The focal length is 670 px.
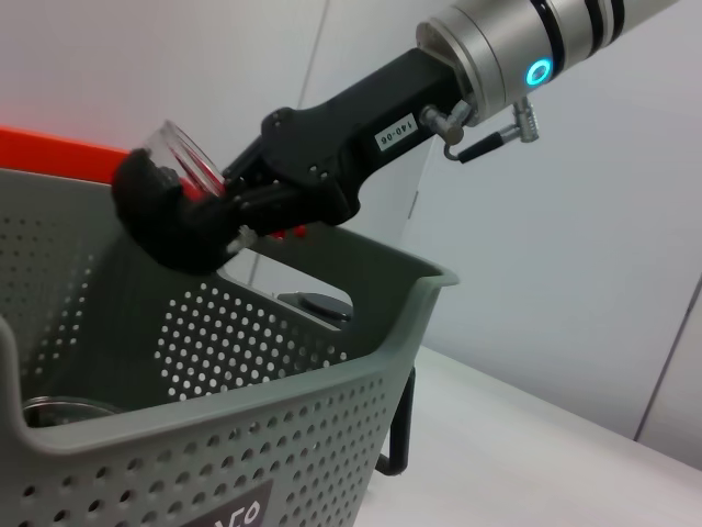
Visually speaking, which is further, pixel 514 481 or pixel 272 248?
pixel 514 481

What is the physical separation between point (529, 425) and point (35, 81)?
620 mm

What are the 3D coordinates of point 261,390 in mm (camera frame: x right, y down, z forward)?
(-27, 40, 221)

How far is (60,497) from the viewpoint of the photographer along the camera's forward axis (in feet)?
0.563

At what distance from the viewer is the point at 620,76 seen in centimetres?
87.2

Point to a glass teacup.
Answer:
(181, 154)

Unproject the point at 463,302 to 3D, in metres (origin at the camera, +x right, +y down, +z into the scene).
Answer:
(0.174, 0.050, 0.976)

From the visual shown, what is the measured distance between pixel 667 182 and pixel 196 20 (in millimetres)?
635

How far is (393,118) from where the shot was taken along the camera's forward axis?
36.2cm

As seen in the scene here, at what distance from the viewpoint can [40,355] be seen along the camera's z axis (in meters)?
0.447

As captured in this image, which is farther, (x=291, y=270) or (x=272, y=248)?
(x=291, y=270)

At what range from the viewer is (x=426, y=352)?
3.074 feet

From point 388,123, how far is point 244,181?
0.087 metres

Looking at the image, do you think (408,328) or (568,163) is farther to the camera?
(568,163)

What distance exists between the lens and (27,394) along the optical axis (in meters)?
0.447

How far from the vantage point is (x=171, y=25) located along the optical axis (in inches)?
18.54

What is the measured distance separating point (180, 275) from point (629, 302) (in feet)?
2.086

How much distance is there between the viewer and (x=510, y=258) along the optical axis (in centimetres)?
94.3
